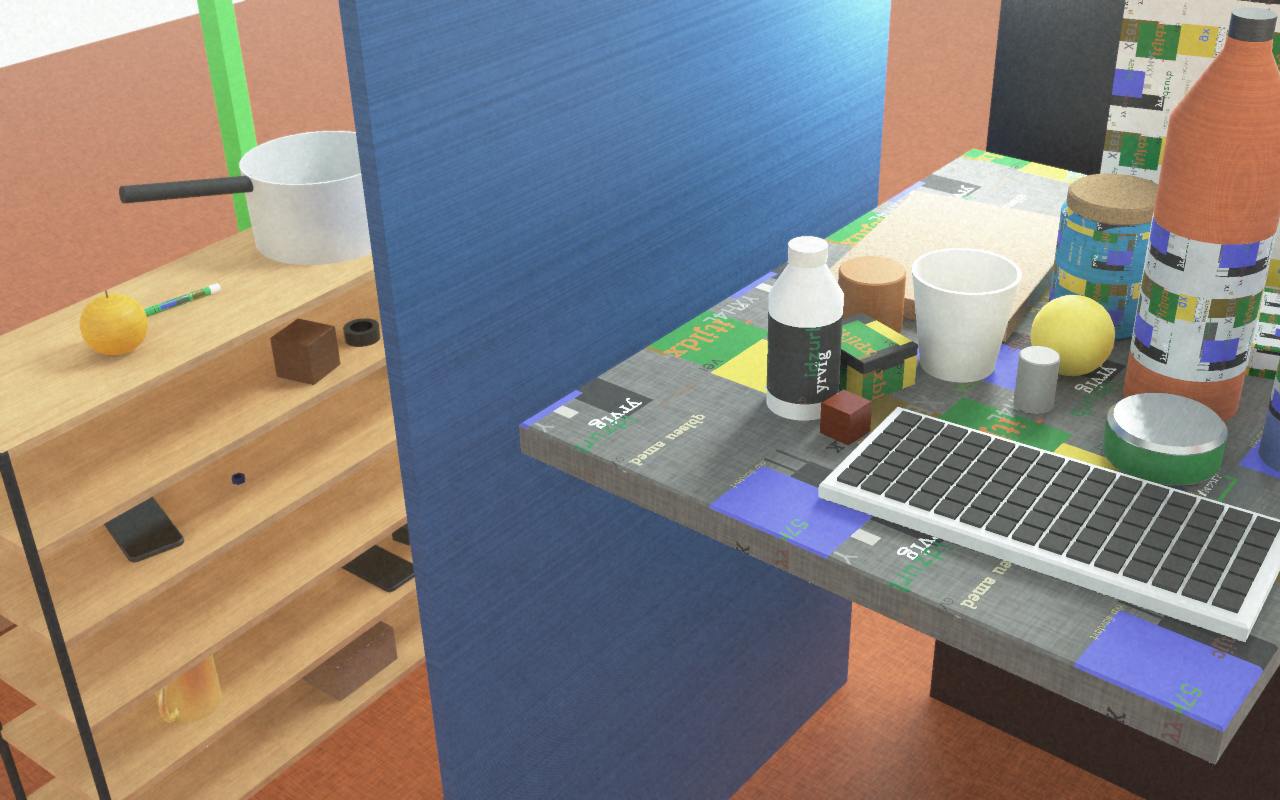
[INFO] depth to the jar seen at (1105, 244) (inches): 46.9
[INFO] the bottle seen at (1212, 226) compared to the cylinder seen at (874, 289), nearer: bottle
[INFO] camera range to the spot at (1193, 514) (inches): 38.9
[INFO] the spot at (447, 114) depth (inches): 45.4
